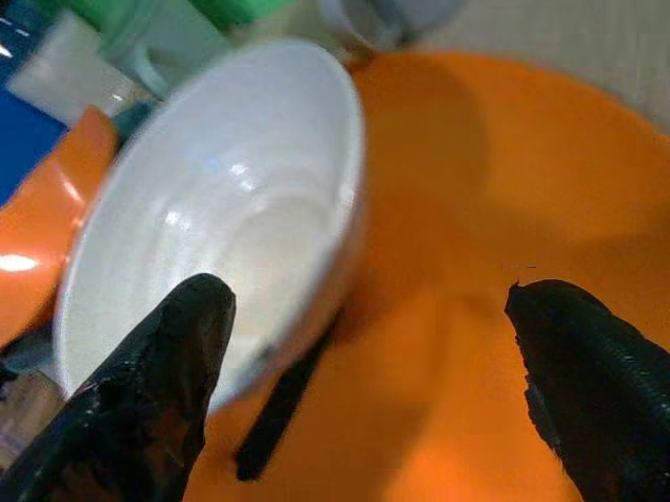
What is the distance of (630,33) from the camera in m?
0.155

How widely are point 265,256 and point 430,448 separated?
0.320ft

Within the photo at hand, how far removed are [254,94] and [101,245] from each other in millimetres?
95

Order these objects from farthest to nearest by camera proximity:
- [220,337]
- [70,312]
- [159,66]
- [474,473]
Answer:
1. [159,66]
2. [70,312]
3. [474,473]
4. [220,337]

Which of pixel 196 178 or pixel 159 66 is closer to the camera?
pixel 196 178

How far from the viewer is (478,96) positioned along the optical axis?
169 millimetres

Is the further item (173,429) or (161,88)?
(161,88)

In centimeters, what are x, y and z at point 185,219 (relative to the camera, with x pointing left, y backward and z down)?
(7.0, -19.7, -1.3)

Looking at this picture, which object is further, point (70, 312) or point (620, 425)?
point (70, 312)

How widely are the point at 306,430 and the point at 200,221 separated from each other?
4.06 inches

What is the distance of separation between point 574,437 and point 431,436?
6.4cm

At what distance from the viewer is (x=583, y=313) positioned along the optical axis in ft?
0.247

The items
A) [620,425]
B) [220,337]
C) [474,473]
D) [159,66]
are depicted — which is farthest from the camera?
[159,66]

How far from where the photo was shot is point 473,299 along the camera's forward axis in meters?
0.138

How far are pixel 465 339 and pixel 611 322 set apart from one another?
66 mm

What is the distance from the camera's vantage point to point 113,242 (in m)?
0.190

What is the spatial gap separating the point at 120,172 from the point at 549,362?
0.189 meters

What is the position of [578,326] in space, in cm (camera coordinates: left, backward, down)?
(-4.2, -7.4, 1.4)

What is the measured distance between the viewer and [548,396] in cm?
8.4

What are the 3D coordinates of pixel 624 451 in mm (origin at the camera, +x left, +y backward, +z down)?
(-42, -62, 30)

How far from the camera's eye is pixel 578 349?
73mm

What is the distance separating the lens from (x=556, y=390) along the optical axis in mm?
80

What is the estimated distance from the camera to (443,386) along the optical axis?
0.444ft
